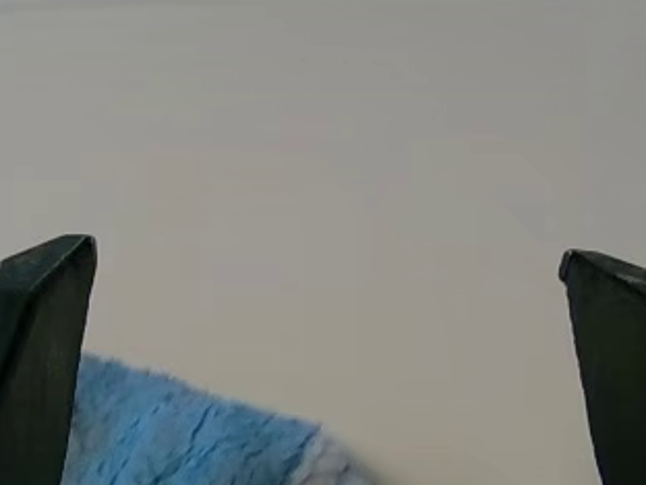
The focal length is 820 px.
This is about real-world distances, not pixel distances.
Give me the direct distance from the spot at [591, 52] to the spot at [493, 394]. About 18.6 cm, straight-line.
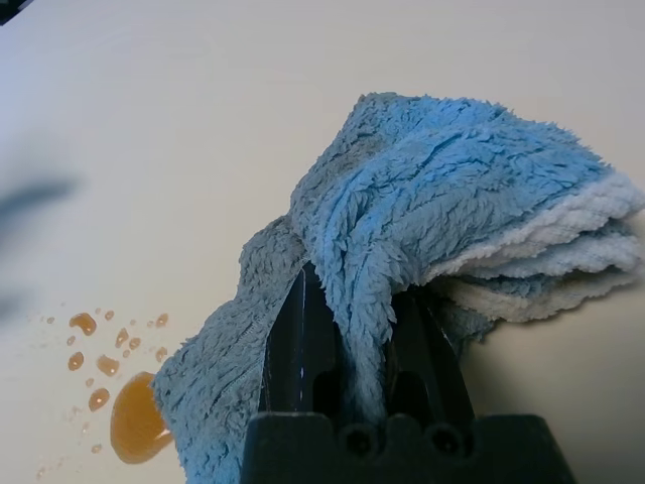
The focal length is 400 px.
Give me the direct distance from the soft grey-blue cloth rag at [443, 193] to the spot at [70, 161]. About 29.9 cm, straight-line.
